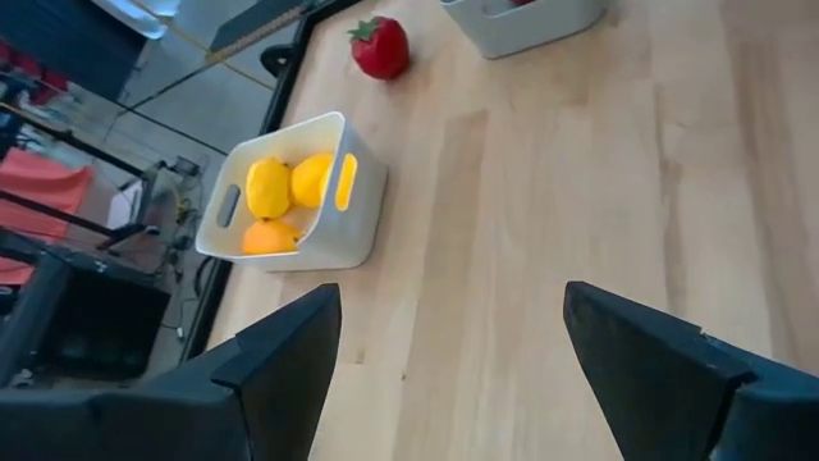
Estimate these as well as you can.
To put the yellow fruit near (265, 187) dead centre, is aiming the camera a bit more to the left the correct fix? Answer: yes
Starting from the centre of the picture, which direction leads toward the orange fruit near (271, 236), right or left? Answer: left
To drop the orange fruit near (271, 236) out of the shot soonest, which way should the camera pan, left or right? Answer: right
